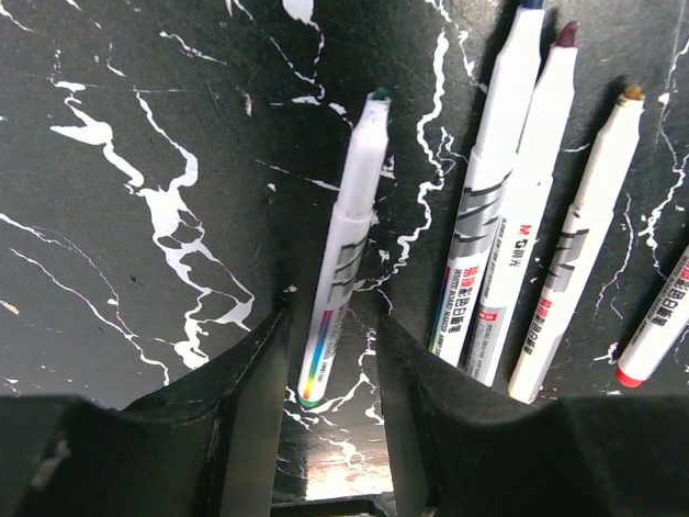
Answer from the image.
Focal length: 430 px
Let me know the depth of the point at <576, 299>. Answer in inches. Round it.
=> Roughly 5 in.
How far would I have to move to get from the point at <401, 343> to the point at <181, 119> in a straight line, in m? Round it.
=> Around 0.07 m, point to point.
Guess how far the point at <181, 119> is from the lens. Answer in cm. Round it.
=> 10 cm or so.
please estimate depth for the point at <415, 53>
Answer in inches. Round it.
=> 3 in from the camera.
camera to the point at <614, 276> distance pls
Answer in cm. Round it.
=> 13 cm, roughly.
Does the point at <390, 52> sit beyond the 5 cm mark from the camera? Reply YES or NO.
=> YES
